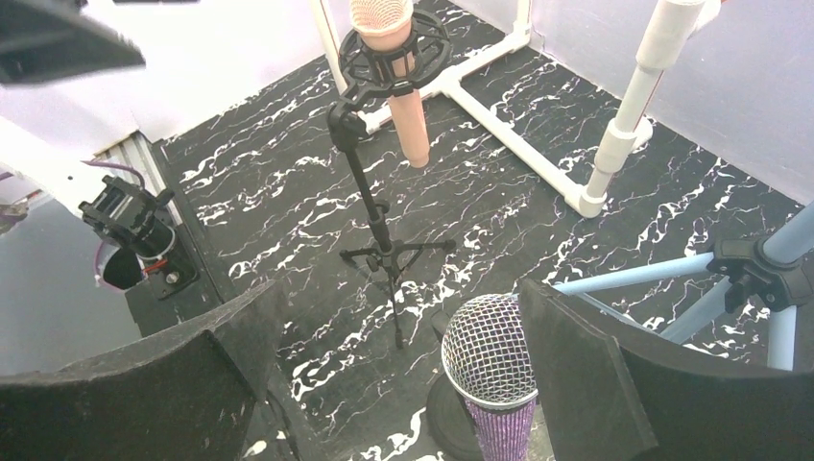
- The glittery purple microphone located at [484, 354] — depth? Reply in plain English.
- In camera coordinates, the glittery purple microphone located at [484, 354] has a depth of 0.171 meters.
- How far forward is the pink microphone located at [377, 28], measured from the fingertips along where the gripper points? Reply in plain English.
- Depth-wise, along the approach, the pink microphone located at [377, 28] lies in front of the fingers by 0.244 meters.
- Looking down from my wrist, is the pink microphone located at [377, 28] off to my left? (yes/no)
- yes
- How far is the glittery purple microphone located at [484, 354] laterally from where the fingertips are? Reply in plain English.
- With respect to the gripper tips, the lateral displacement of the glittery purple microphone located at [484, 354] is 0.033 meters to the right.
